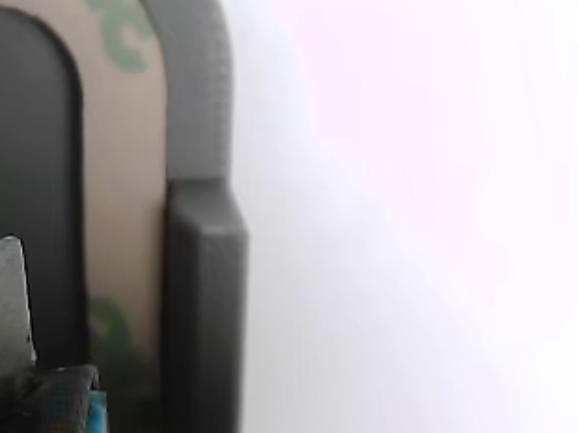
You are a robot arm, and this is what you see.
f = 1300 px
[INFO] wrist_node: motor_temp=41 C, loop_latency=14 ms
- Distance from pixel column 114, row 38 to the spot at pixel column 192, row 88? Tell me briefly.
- They're about 1.3 cm apart.
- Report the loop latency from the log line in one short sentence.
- The loop latency is 14 ms.
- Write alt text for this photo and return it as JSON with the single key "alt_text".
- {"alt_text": "Close-up of a grey frame with a beige strip bearing green markings, beside a bright, blank white area."}
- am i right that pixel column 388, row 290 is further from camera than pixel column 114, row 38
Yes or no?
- Yes.
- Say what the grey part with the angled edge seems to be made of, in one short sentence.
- It seems to be made of plastic.
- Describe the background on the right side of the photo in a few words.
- Bright, plain white with a pinkish tint
